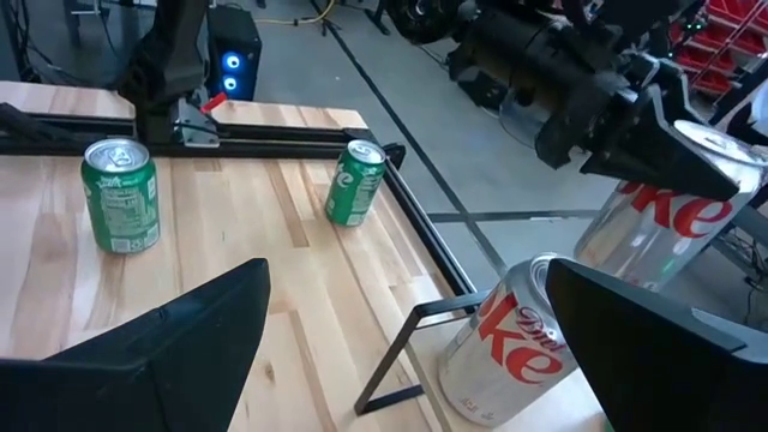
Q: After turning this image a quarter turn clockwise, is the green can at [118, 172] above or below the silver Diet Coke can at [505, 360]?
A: Above
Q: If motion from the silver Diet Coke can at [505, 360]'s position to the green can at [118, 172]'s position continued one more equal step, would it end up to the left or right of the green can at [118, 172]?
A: Left
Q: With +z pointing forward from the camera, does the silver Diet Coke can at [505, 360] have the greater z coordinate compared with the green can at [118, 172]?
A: No
